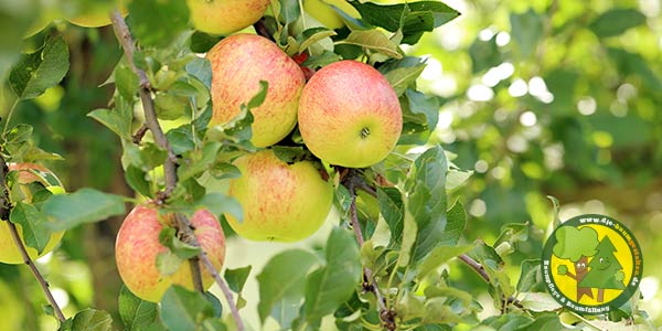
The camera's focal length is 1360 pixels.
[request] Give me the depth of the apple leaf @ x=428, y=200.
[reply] 89.1cm
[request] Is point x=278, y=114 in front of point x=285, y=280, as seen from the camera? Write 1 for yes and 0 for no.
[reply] 0
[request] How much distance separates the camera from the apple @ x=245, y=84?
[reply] 95.6cm
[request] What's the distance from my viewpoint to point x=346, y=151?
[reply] 95.7cm
